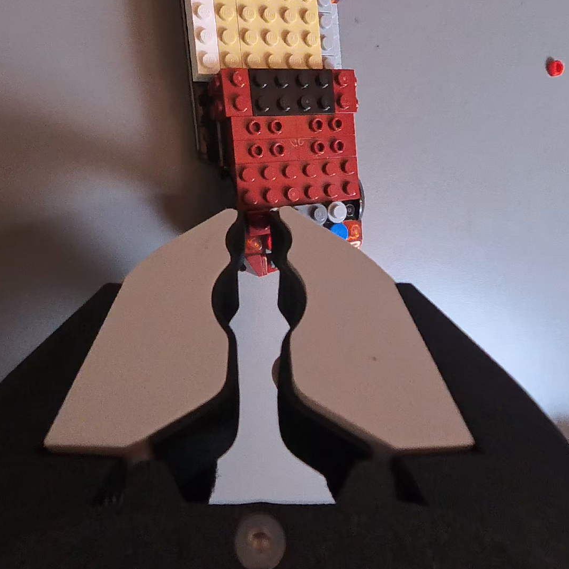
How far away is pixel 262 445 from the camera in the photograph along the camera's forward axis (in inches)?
7.65

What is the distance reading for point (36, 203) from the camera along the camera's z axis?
14.3 cm

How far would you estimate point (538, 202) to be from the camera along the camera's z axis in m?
0.24

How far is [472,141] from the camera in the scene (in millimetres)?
214

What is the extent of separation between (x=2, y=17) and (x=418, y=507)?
17.7 cm

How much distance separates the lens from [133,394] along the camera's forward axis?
0.235 ft

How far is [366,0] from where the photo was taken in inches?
7.06

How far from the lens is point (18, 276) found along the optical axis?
145 millimetres

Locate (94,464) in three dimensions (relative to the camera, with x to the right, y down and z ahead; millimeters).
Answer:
(-28, 26, 63)

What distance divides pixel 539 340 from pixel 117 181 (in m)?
0.24

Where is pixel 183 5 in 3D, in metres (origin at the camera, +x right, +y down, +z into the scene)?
(-0.038, -0.103, 0.146)

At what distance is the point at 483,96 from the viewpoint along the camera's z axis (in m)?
0.21

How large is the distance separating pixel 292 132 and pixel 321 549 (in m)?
0.13

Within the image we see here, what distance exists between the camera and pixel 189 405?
0.231ft

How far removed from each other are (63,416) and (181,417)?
0.02 m

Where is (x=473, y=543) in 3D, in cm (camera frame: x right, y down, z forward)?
(2.1, 2.9, 5.4)
